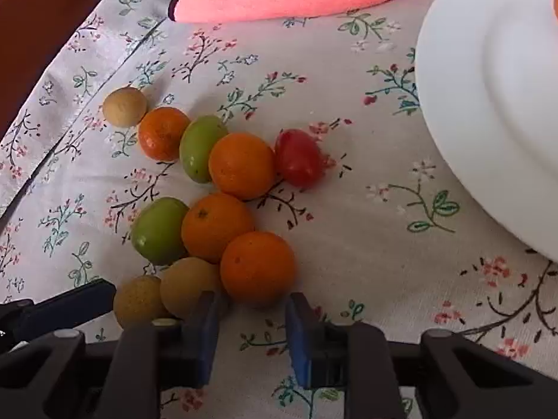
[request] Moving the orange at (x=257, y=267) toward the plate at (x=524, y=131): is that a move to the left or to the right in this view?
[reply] right
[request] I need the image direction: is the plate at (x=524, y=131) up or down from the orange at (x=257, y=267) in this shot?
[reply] up
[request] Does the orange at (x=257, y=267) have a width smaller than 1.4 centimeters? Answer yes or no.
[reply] no
